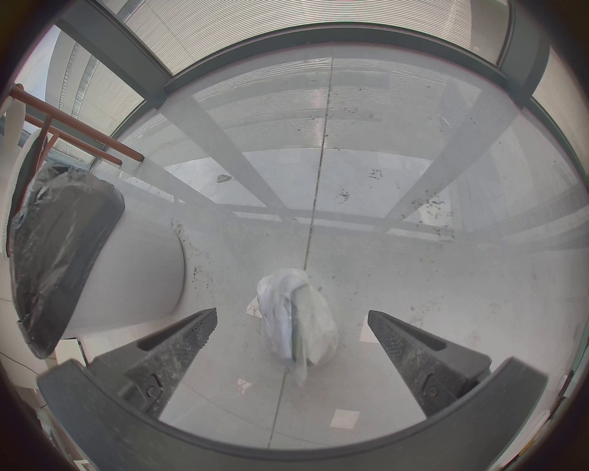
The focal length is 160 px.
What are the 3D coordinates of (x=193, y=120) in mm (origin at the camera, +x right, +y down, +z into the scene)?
(-273, -313, 326)

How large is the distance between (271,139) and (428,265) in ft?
0.952

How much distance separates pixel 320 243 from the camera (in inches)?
7.39

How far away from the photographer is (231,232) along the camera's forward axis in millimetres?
222

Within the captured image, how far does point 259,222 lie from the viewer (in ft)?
0.700

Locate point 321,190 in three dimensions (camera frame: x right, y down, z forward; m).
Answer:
(0.035, -0.059, 0.200)

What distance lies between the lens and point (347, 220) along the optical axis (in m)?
0.185

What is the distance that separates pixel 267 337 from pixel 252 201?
0.572ft

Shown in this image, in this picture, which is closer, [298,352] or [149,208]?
[298,352]

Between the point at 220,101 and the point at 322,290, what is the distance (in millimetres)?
486

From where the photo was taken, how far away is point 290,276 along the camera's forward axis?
118mm

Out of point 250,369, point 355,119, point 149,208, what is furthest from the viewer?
point 149,208

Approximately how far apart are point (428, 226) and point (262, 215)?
0.707ft

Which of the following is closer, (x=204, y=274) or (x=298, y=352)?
(x=298, y=352)

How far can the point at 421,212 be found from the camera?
162 mm

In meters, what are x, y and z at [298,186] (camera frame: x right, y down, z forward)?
(0.006, -0.067, 0.209)

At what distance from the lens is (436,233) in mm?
152

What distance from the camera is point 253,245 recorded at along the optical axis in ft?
0.688

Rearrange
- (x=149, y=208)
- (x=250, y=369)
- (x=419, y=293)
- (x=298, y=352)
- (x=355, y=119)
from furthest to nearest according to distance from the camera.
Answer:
1. (x=149, y=208)
2. (x=355, y=119)
3. (x=250, y=369)
4. (x=419, y=293)
5. (x=298, y=352)

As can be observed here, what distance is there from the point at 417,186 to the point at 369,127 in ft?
0.381

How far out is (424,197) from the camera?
16.3 cm

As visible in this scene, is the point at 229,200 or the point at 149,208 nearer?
the point at 229,200

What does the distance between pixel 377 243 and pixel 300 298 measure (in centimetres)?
12.0
